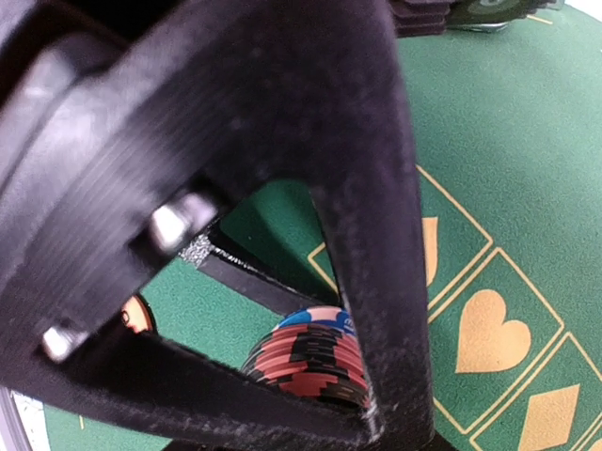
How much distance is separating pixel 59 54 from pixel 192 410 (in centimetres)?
4.3

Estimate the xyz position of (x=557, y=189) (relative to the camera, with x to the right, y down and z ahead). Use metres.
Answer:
(0.105, -0.014, 0.102)

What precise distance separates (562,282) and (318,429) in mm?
107

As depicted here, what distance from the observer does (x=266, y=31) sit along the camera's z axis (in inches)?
0.70

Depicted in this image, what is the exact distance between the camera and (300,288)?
0.338 ft

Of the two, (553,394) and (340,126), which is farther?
(553,394)

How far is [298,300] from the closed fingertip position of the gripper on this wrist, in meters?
0.029

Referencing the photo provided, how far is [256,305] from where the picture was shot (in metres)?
0.113

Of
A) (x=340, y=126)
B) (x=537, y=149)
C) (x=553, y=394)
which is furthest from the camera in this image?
(x=537, y=149)

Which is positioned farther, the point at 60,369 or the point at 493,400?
the point at 493,400

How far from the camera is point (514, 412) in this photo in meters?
0.084

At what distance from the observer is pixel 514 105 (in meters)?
0.116

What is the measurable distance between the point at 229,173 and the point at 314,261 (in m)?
0.094

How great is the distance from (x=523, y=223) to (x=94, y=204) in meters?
0.129

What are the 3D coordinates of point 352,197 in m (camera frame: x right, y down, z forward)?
(0.004, -0.002, 0.025)

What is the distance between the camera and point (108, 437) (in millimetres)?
107

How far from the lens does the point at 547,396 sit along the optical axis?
0.082 meters

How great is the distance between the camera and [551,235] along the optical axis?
0.098 metres

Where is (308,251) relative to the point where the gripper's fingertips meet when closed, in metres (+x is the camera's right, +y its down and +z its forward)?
(0.001, -0.043, 0.022)

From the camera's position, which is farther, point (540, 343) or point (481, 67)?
point (481, 67)

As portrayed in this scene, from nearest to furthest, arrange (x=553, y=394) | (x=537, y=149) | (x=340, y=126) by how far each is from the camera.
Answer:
(x=340, y=126), (x=553, y=394), (x=537, y=149)

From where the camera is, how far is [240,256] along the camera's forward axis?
10.0cm

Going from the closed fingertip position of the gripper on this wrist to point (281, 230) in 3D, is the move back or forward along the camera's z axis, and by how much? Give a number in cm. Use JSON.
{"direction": "forward", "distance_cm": 2.6}

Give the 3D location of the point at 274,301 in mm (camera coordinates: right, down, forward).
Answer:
(-9, 24, 99)

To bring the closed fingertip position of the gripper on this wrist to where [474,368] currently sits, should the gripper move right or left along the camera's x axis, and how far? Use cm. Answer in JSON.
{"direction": "right", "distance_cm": 5.8}
